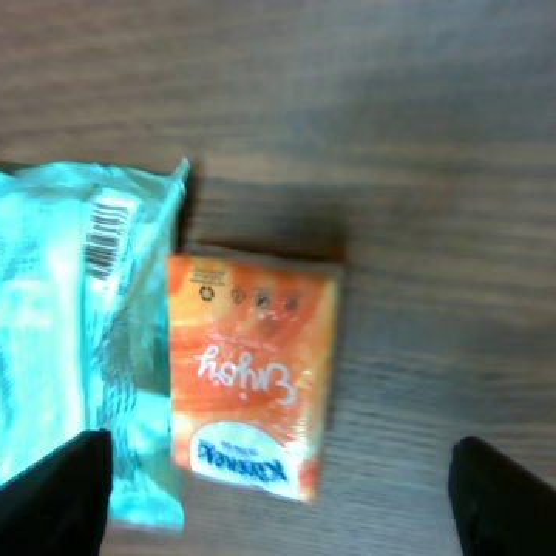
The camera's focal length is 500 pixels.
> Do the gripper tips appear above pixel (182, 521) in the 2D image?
yes
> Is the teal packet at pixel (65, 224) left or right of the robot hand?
left
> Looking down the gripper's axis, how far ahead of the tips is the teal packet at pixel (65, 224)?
7.5 cm
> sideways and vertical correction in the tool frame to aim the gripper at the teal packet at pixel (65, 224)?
left 6.7 cm, up 2.1 cm
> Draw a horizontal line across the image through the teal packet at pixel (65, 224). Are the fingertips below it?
yes
